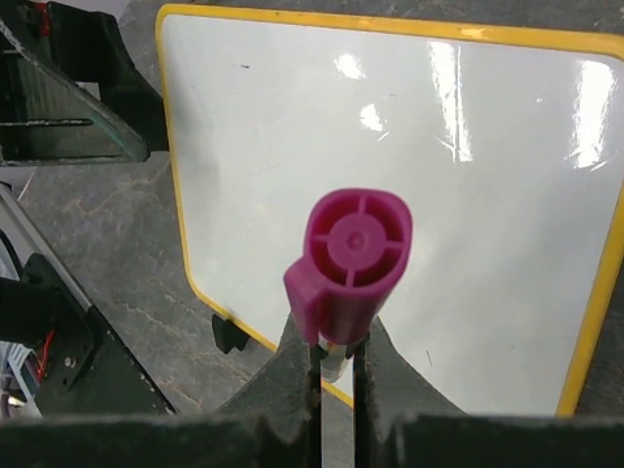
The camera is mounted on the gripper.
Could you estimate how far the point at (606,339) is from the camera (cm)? 25.1 centimetres.
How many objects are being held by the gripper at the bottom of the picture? The gripper is holding one object.
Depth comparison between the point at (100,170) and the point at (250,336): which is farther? The point at (100,170).
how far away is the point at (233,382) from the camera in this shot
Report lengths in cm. 39.0 centimetres.
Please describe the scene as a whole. A glossy white board with a yellow border lies on a dark, grey, veined surface and reflects several bright lights. In front of it, black gripper fingers hold an object with a bright pink, rounded end. Dark mechanical parts and some wires are visible along the left side.
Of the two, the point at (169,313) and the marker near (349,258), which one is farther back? The point at (169,313).
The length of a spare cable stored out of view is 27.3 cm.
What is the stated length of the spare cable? 27.3 cm
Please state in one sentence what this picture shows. The picture shows a dark gripper holding a bright pink-ended object, which appears to be a marker, above a glossy white board with a yellow border.
